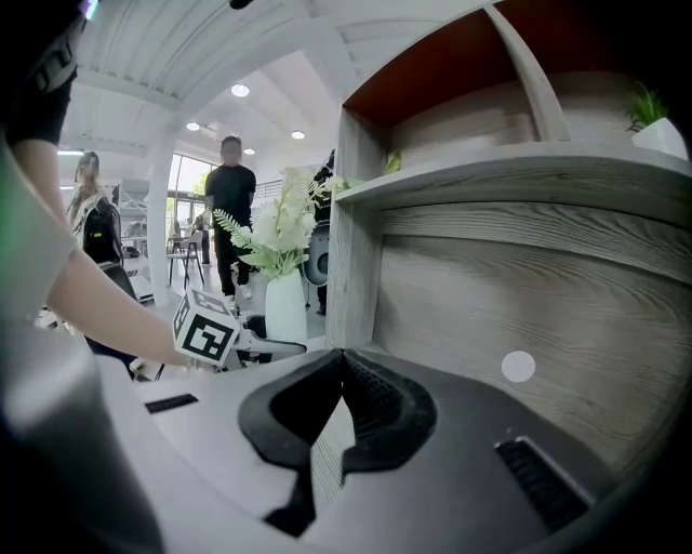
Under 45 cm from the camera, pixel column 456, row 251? yes
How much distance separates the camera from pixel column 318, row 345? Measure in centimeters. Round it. about 43 cm
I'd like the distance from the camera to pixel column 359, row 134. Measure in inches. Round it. about 11 in
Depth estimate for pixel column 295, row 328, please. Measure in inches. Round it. about 10 in
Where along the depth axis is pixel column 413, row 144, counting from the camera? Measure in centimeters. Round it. about 27 cm
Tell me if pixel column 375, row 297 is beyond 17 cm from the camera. yes
